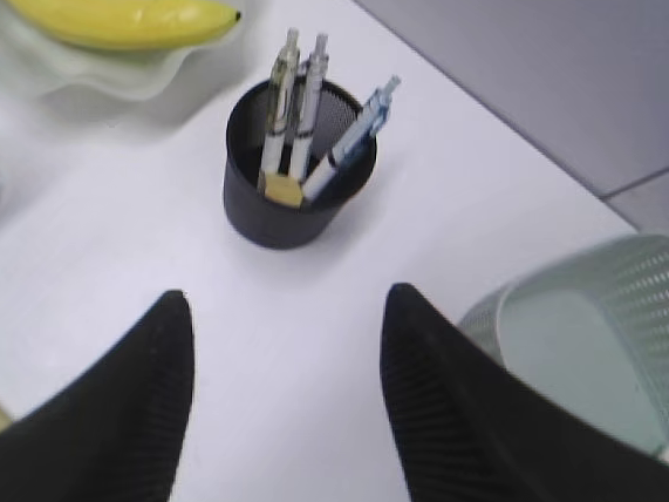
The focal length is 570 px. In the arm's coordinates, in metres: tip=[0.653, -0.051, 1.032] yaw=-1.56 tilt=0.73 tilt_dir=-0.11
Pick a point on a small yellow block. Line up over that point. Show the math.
Small yellow block: at (284, 190)
Going straight down, the gripper lands at: (240, 370)
Gap right in the image ~ 0.022 m
Gap up in the image ~ 0.101 m
Image right, in the arm's axes = (cos(yaw), sin(yaw)) = (cos(-1.56), sin(-1.56)) = (0.011, -1.000)
Image up, in the arm's axes = (-sin(yaw), cos(yaw)) = (1.000, 0.011)
Move = gap right * image right + gap up * image up = 0.022 * (0.011, -1.000) + 0.101 * (1.000, 0.011) = (0.101, -0.021) m
Goal = tip + move = (0.653, -0.051) + (0.101, -0.021) = (0.754, -0.072) m
Length of the move = sqrt(0.101**2 + (-0.021)**2) = 0.103 m
Already lined up (within 0.02 m)? 0.103 >= 0.02, so no
